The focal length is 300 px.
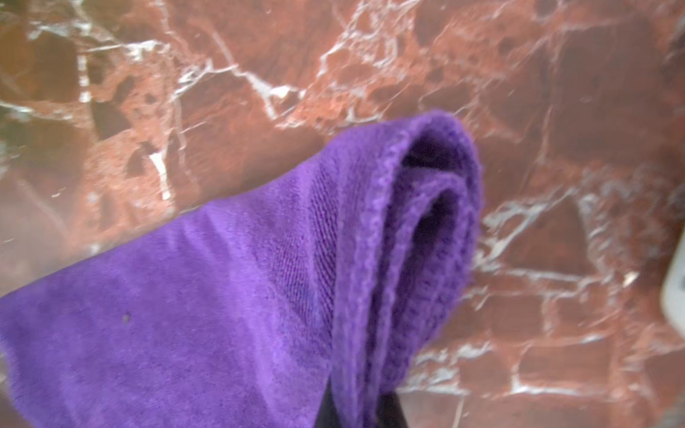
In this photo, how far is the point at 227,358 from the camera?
0.175m

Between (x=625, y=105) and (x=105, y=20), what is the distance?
297mm

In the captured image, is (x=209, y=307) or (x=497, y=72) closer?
(x=497, y=72)

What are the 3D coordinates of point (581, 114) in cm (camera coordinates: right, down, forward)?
(11.9, -4.6, 14.0)

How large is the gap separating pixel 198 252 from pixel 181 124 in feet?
0.238

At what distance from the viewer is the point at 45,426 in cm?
20.3

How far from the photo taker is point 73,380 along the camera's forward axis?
0.647 feet

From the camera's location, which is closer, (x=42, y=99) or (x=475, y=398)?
(x=475, y=398)

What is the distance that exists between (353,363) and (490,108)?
0.441ft

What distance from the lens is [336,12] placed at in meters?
0.160

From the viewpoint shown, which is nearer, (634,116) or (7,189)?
(634,116)

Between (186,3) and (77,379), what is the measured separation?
0.226 meters

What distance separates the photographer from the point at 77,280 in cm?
19.2

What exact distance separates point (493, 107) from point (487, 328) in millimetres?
107

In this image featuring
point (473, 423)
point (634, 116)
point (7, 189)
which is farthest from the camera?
point (7, 189)

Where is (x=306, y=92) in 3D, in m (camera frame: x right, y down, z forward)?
(-0.020, -0.064, 0.165)

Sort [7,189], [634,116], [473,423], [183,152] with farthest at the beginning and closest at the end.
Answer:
[7,189]
[183,152]
[473,423]
[634,116]

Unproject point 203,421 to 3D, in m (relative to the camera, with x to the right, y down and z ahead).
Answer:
(-0.080, 0.112, 0.181)

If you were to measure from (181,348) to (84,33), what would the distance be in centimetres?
19.3

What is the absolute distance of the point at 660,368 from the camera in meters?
0.140

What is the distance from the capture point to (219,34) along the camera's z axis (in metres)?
0.173

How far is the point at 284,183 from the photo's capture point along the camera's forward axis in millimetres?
161

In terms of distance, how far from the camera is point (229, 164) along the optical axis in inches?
6.94
